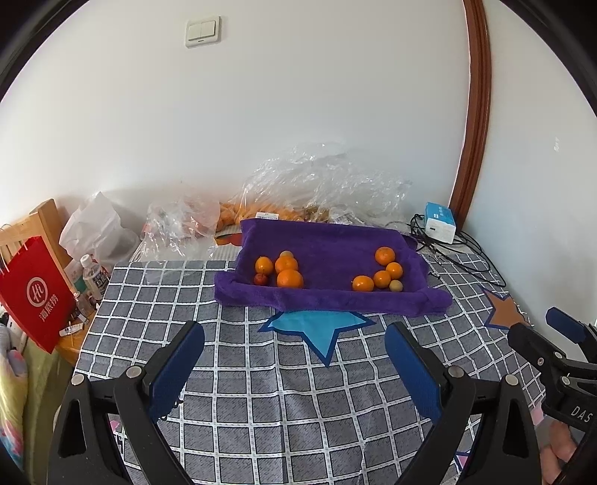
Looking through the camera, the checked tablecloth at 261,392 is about 24.3 cm away.
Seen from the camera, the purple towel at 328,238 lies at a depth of 50.1 cm.
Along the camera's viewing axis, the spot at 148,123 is 43.6 cm out.
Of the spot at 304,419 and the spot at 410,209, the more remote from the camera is the spot at 410,209.
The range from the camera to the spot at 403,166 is 58.3 cm.
